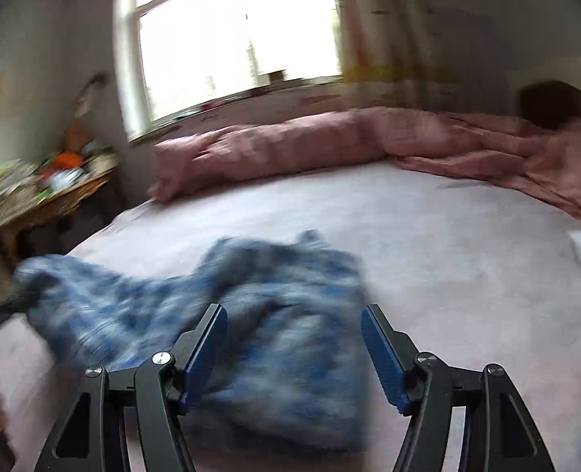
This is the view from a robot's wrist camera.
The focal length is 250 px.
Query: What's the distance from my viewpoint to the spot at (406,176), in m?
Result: 0.643 m, roughly.
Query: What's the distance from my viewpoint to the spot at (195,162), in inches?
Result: Around 33.9 in.
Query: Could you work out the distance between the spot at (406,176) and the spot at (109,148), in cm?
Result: My estimate is 158.0 cm.
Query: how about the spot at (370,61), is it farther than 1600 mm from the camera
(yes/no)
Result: No
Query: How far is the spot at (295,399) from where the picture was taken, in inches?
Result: Roughly 5.2 in.
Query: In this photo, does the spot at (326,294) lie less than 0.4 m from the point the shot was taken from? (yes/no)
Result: Yes
